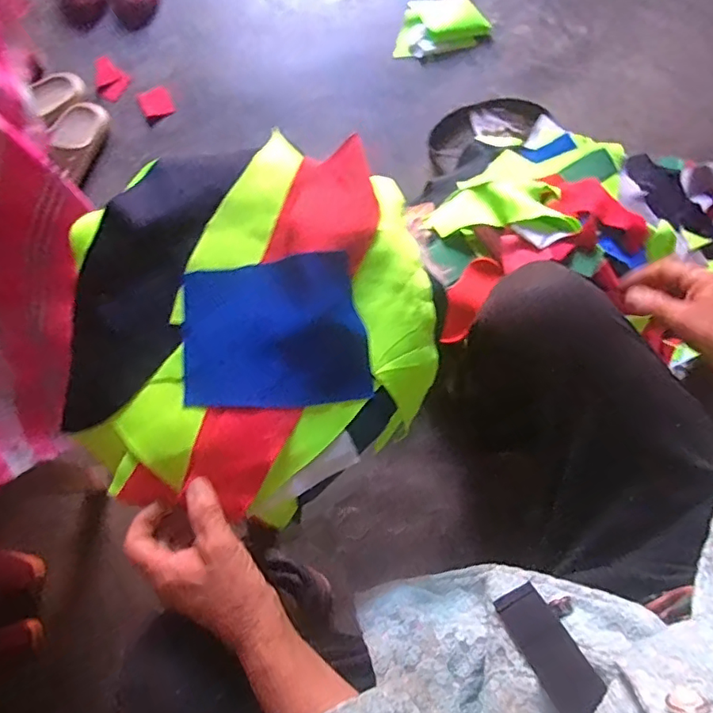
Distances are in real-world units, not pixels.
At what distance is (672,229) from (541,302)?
51.2 cm

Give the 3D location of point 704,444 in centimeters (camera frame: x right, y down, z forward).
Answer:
(26.8, 6.7, 41.9)

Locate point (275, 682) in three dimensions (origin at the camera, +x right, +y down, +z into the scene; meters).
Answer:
(-0.052, 0.209, 0.350)

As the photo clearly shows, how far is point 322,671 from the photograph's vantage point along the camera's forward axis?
0.373 meters

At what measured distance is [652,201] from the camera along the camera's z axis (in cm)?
86.7

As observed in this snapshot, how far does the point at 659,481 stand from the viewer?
0.439 m

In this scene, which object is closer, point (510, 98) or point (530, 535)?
point (530, 535)

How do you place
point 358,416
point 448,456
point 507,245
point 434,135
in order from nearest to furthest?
point 358,416, point 507,245, point 448,456, point 434,135

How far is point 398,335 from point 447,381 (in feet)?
1.298

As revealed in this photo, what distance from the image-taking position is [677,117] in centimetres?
100.4

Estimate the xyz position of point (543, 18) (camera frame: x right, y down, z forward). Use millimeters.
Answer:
(366, -661, 1066)

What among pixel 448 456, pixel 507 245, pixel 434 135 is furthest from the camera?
pixel 434 135

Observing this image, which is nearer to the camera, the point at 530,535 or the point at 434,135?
the point at 530,535

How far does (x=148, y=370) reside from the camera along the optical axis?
0.448 meters

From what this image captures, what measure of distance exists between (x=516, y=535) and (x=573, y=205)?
50.3 cm

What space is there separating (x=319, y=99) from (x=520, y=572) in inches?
35.16

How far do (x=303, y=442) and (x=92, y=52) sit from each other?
98.9 centimetres

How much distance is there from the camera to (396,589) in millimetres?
473

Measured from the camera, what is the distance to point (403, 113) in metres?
0.998

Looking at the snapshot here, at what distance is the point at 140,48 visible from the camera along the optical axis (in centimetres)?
103.8

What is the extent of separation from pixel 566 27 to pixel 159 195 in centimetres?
96.8

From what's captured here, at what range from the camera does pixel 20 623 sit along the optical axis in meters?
0.768
